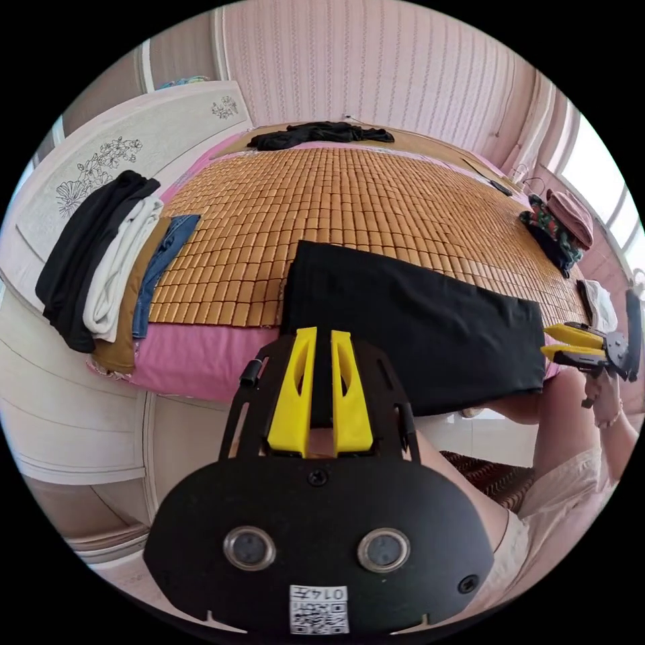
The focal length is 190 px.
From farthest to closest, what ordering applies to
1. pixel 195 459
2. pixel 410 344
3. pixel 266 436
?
1. pixel 195 459
2. pixel 410 344
3. pixel 266 436

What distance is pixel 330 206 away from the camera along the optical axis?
1.402ft

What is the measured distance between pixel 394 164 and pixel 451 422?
3.964 ft

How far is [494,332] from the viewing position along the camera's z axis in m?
0.286

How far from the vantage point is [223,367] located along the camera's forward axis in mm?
280

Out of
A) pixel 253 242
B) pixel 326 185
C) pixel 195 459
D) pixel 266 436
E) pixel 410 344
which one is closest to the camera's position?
pixel 266 436

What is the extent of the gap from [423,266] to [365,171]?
0.470 m

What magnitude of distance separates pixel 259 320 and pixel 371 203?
0.421 m

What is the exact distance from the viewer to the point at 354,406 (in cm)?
7.3

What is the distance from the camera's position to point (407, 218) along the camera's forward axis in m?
0.415

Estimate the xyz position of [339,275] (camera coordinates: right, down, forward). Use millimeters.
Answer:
(23, -88, 311)

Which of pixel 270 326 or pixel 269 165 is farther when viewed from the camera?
pixel 269 165

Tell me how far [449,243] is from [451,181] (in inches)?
20.96

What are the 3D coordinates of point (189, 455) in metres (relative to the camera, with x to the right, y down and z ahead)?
(-0.733, 0.676, 0.720)

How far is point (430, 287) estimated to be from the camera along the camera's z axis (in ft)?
1.027

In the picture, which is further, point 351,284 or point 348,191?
point 348,191

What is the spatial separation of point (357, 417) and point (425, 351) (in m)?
0.244

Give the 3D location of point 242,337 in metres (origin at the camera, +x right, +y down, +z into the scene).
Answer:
(-0.136, 0.015, 0.293)

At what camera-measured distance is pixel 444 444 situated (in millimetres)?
692

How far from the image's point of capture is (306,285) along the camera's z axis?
0.306 metres

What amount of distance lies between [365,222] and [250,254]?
268 mm

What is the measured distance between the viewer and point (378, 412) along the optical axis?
71 mm

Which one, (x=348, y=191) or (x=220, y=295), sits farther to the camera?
(x=348, y=191)
